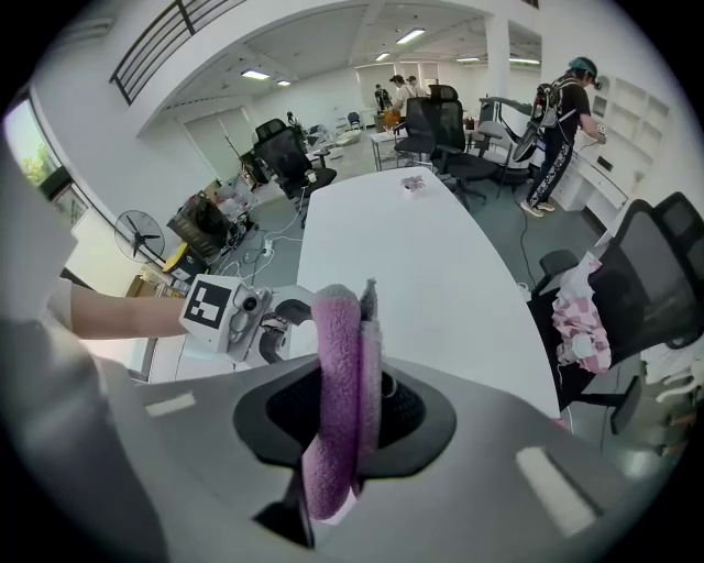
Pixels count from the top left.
The camera is separated from the spot at pixel (487,177) by 110 cm.
From where the picture was taken, the folded purple cloth located at (342,397) is about 7 cm away.
Measured from the camera, the spot at pixel (238,210) is 263 cm away.
For the spot at pixel (243,142) versus the spot at pixel (212,233), the deeper object is the spot at pixel (243,142).
In the depth comparison of the spot at pixel (317,173) and the spot at pixel (323,131), the closer one is the spot at pixel (317,173).
The spot at pixel (472,253) appears at a camera distance of 40 cm.
A straight line from the spot at pixel (243,142) to the folded purple cloth located at (342,397) would be 571 cm long.
